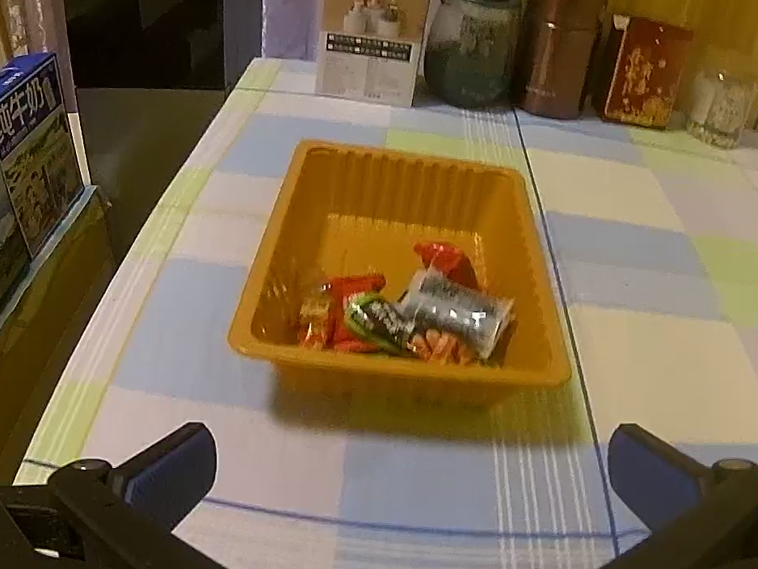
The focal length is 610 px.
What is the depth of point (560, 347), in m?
0.386
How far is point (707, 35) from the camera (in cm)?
82.4
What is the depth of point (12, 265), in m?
0.783
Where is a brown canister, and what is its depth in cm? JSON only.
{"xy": [566, 9], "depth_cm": 72.6}
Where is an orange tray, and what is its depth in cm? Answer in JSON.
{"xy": [350, 209], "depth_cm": 57.2}
